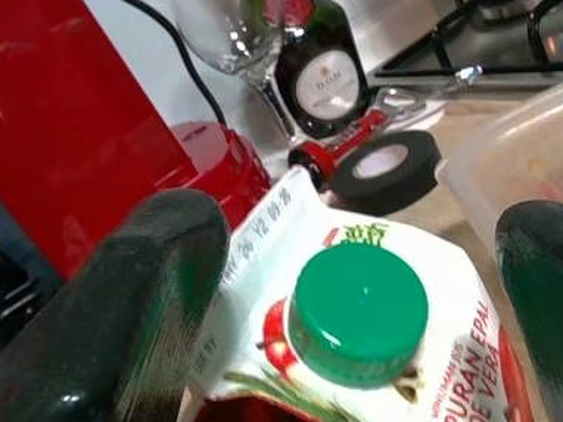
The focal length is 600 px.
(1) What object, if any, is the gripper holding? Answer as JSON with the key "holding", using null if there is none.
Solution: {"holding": null}
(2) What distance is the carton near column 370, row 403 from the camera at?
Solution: 0.107 m
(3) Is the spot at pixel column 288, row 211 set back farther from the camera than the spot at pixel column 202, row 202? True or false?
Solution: True
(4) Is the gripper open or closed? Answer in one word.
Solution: Open
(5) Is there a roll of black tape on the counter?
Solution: Yes, a roll of black tape is lying on the counter.
